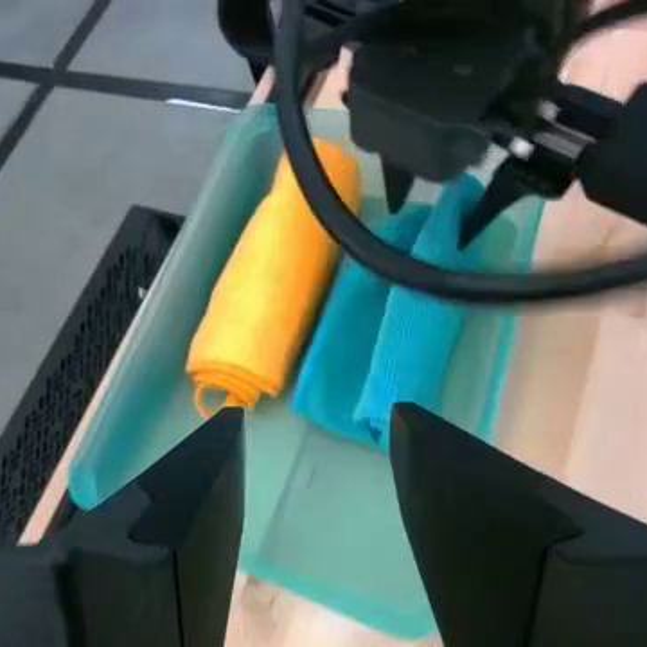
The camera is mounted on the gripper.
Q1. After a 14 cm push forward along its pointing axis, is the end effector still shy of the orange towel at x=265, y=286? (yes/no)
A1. yes

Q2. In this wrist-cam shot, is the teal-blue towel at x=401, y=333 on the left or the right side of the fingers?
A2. To line up with the teal-blue towel at x=401, y=333, the gripper must shift right.

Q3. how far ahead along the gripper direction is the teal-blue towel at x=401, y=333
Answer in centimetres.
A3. The teal-blue towel at x=401, y=333 lies ahead of the gripper tips, along the gripper axis, by 16.6 cm.

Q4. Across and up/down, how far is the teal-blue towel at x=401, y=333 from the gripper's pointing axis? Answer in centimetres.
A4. The alignment correction needed for the teal-blue towel at x=401, y=333 in the tool frame is 5.7 cm right and 4.2 cm down.

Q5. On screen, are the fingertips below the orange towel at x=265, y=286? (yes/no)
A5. Yes.

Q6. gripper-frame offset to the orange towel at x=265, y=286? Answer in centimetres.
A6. The fingertips will meet the orange towel at x=265, y=286 after a gripper-frame move of 0.8 cm left, 2.7 cm down and 19.7 cm forward.

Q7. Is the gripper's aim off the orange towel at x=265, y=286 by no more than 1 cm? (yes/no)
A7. no

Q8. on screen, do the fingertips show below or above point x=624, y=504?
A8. The fingertips appear above point x=624, y=504 in the camera image.

